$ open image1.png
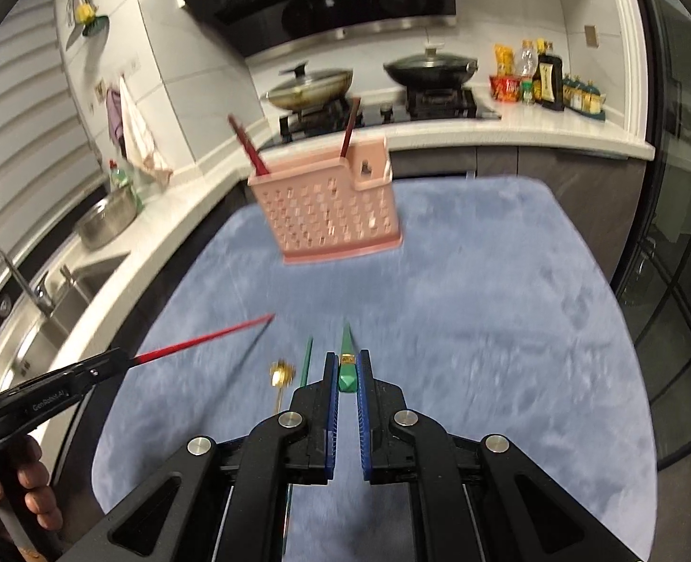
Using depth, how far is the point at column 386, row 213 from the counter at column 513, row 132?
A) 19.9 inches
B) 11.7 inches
A
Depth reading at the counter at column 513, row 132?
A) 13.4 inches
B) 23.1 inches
B
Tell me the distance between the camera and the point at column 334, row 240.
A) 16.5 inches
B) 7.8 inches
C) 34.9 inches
A
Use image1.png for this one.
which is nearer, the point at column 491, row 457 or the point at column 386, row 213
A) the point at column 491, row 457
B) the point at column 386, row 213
A
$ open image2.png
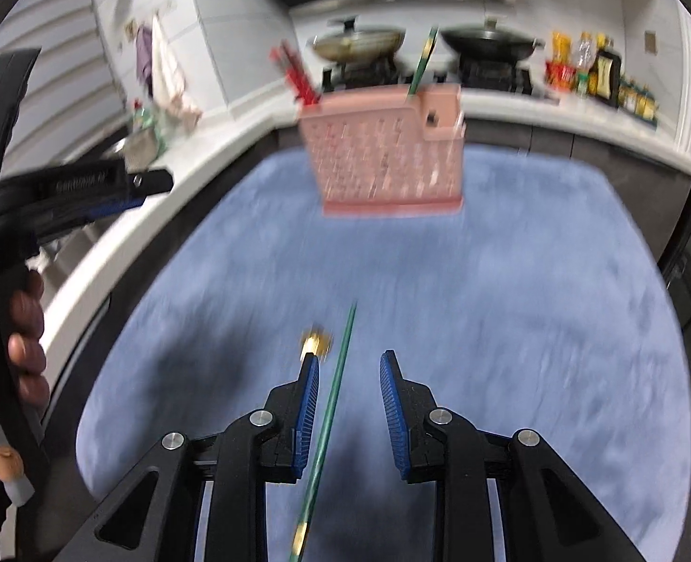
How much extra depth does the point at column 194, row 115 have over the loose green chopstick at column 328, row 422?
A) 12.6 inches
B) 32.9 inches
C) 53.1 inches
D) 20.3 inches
D
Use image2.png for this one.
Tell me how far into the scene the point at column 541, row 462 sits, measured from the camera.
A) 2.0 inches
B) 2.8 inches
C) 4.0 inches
A
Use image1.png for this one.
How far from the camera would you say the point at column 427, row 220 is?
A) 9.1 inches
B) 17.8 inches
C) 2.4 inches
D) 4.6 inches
B
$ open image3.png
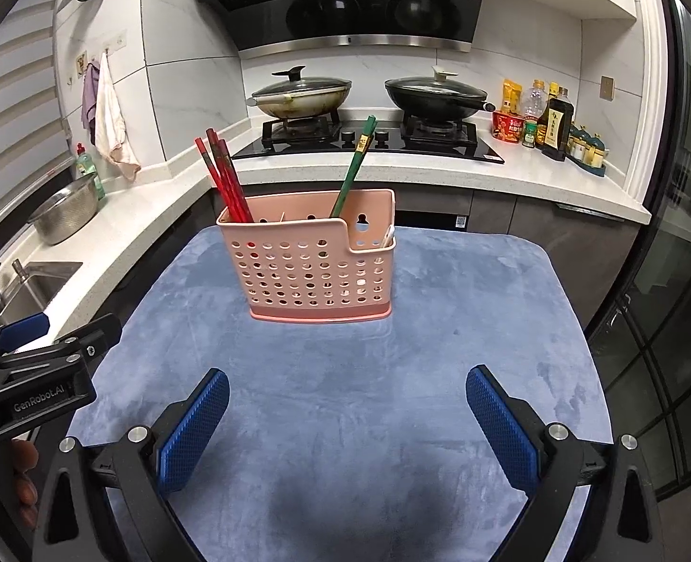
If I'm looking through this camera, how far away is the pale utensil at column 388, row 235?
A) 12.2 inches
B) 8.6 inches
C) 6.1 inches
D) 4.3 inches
A
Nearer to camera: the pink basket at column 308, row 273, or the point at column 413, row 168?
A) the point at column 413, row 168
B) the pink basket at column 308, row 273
B
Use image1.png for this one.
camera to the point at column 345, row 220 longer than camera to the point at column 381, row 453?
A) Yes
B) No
A
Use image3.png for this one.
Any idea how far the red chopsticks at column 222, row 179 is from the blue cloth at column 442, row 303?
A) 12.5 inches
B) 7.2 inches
A
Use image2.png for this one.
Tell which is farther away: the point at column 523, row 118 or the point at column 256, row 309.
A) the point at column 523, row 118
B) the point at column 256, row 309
A
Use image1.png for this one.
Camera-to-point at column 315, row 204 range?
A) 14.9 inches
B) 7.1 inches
A
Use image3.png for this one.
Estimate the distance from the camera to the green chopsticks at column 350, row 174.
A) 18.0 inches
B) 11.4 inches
B
